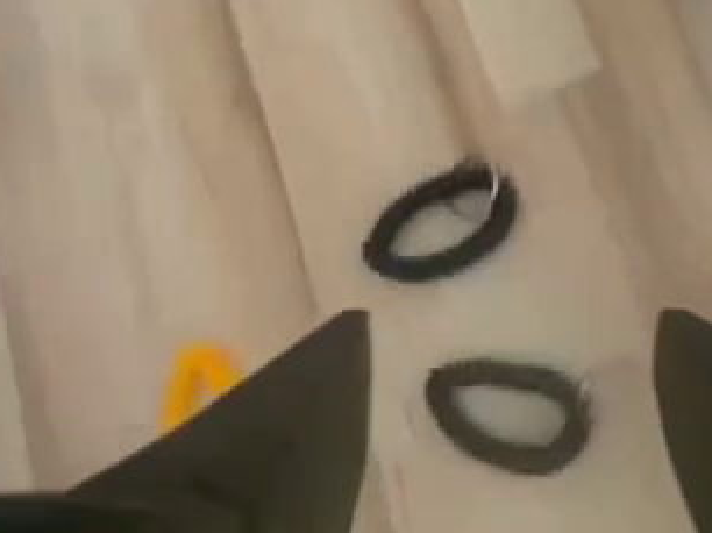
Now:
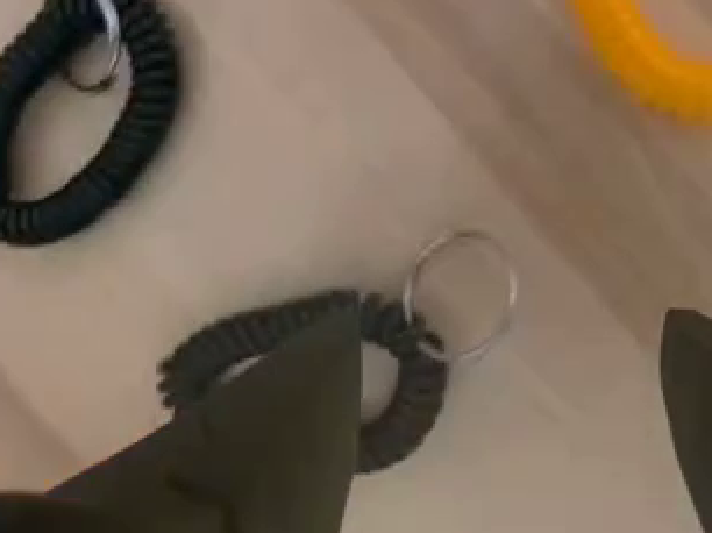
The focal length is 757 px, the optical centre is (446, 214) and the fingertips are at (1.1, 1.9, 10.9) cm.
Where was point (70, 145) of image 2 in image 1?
[434, 238]
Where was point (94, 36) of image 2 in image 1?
[475, 191]
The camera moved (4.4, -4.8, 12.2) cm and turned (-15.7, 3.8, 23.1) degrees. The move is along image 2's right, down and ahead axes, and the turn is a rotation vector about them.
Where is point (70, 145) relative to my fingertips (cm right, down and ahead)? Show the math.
Match in image 1: (434, 238)
Lens distortion: small
With the camera's turn undone = (434, 238) rotated by (15.7, -3.8, -23.1) degrees = (352, 46)
Disparity in x = 352 − 70 = 282 px
Pixels from centre = 352 − 446 = -94 px
Depth = (focal length × move right − pixels from centre × move ahead) ÷ disparity = (757 × 4.4 − (-94) × 12.2) ÷ 282 = (3330.8 − (-1146.8)) ÷ 282 = 4477.6 ÷ 282 = 15.9 cm
Right of the camera = (x − centre x) × depth ÷ focal length = (70 − 446) × 15.9 ÷ 757 = -7.9 cm
Down from the camera = (y − centre y) × depth ÷ focal length = (145 − 214) × 15.9 ÷ 757 = -1.4 cm
From the fingertips = (right, down, depth) − fingertips = (-7.9, -1.4, 15.9) − (1.1, 1.9, 10.9) = (-9.0, -3.3, 5.0) cm
Between the fingers? no
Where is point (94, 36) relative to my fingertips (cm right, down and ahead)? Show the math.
Match in image 1: (475, 191)
Lens distortion: small
With the camera's turn undone = (475, 191) rotated by (15.7, -3.8, -23.1) degrees = (371, -18)
Disparity in x = 371 − 94 = 277 px
Pixels from centre = 371 − 446 = -75 px
Depth = (focal length × move right − pixels from centre × move ahead) ÷ disparity = (757 × 4.4 − (-75) × 12.2) ÷ 277 = (3330.8 − (-915)) ÷ 277 = 4245.8 ÷ 277 = 15.3 cm
Right of the camera = (x − centre x) × depth ÷ focal length = (94 − 446) × 15.3 ÷ 757 = -7.1 cm
Down from the camera = (y − centre y) × depth ÷ focal length = (36 − 214) × 15.3 ÷ 757 = -3.6 cm
From the fingertips = (right, down, depth) − fingertips = (-7.1, -3.6, 15.3) − (1.1, 1.9, 10.9) = (-8.2, -5.5, 4.4) cm
Between the fingers? no
